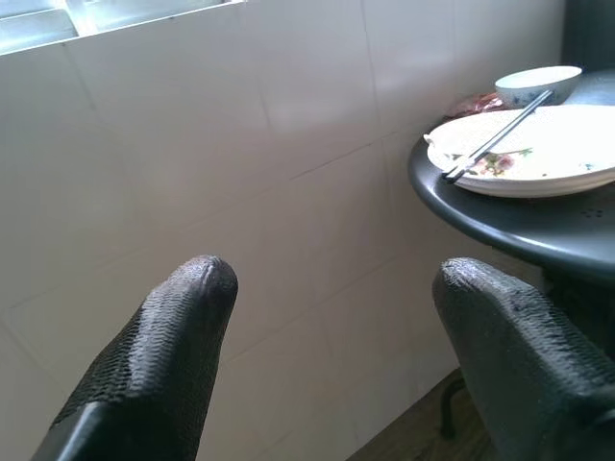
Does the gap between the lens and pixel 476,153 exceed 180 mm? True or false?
true
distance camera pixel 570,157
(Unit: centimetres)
approx. 42.0 cm
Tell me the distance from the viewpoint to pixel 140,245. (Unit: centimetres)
approx. 45.5 cm
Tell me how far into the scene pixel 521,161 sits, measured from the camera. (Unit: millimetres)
approx. 366 mm
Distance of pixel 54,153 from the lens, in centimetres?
approx. 38.4 cm
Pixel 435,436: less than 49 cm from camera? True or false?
false
